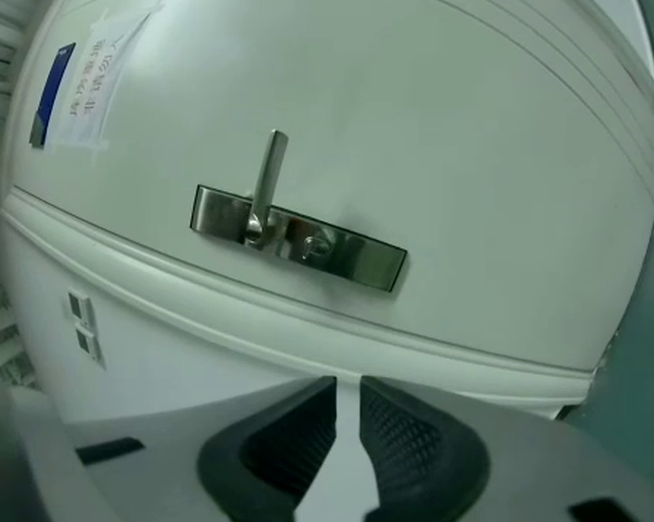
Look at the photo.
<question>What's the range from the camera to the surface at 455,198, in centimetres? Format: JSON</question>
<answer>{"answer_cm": 28.4}</answer>
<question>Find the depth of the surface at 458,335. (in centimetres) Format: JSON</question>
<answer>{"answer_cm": 33.7}</answer>
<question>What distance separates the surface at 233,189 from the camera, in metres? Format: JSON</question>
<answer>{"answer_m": 0.302}</answer>
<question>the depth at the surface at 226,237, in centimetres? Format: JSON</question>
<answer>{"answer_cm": 31.0}</answer>
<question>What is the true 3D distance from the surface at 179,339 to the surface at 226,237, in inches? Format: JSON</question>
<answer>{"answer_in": 9.2}</answer>
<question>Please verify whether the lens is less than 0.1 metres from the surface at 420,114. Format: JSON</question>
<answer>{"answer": false}</answer>
